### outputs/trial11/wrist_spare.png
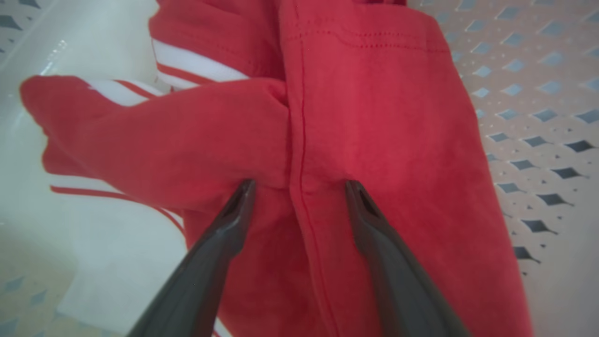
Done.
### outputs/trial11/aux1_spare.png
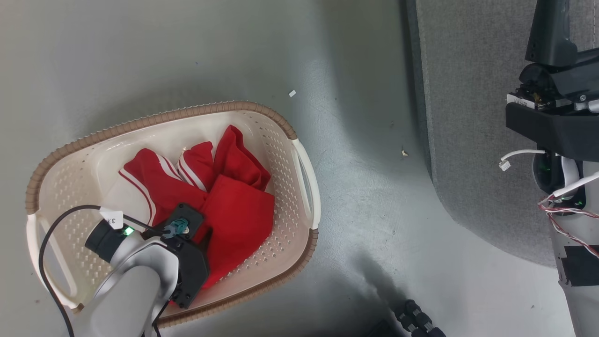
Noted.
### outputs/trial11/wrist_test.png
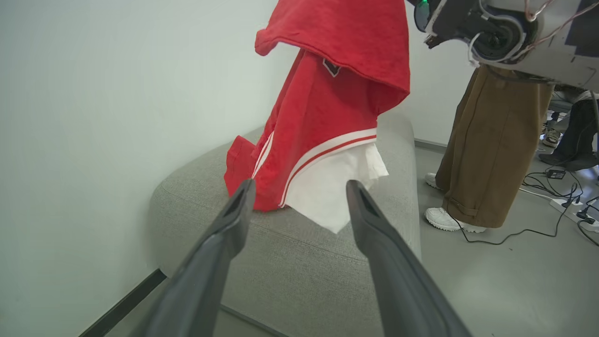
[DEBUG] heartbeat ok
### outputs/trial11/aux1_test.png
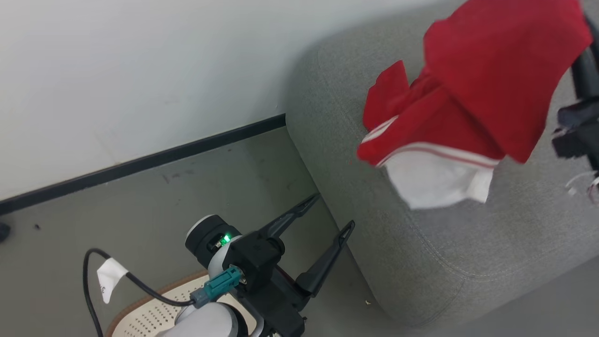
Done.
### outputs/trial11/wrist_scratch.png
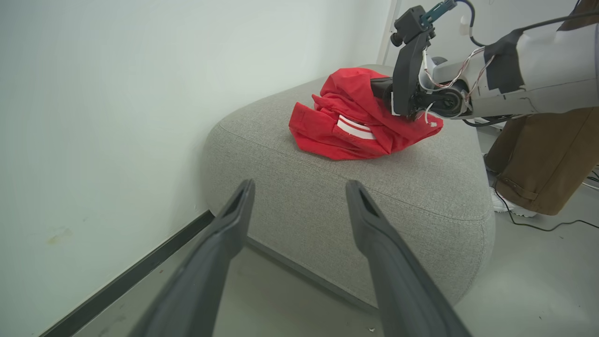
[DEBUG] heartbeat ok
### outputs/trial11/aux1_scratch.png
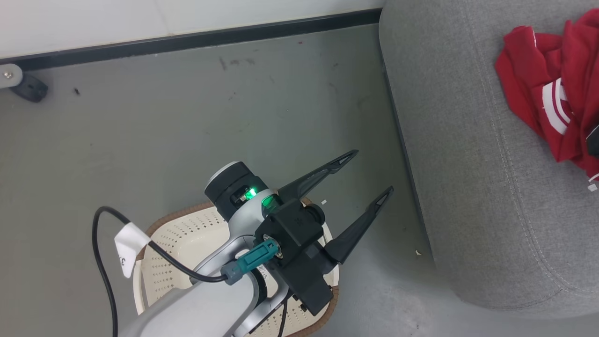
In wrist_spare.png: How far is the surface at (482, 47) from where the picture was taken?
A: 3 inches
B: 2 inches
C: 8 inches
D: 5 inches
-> D
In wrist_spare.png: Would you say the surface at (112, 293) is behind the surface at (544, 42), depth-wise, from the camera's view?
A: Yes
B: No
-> A
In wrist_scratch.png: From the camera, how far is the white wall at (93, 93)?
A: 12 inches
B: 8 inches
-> A
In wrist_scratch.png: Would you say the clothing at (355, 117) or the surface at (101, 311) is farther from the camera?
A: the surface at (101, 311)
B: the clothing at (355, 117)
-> A
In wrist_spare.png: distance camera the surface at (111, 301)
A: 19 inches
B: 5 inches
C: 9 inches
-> B
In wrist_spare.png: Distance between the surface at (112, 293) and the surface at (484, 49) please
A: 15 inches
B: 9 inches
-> B
